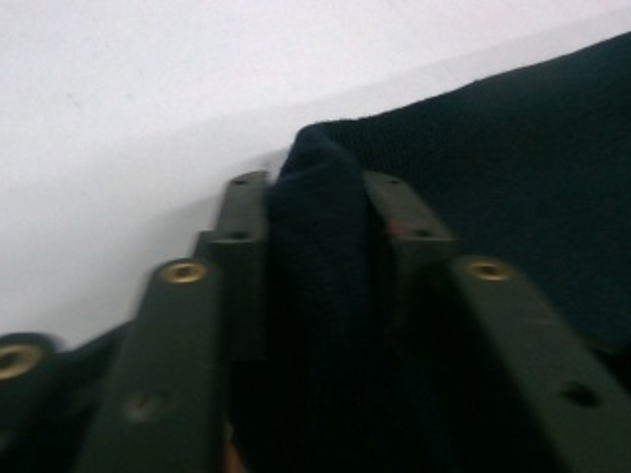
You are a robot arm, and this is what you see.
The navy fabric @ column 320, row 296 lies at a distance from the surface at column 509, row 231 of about 2.7 in.
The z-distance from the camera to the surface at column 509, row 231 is 4.8 in.
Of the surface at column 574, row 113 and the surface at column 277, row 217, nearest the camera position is the surface at column 277, row 217.
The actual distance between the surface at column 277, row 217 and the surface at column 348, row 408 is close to 1.6 in.
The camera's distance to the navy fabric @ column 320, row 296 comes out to 3.2 in.
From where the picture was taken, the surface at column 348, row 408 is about 3.1 in away.
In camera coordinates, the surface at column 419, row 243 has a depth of 3.1 in.
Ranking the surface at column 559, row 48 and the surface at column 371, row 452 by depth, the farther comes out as the surface at column 559, row 48.
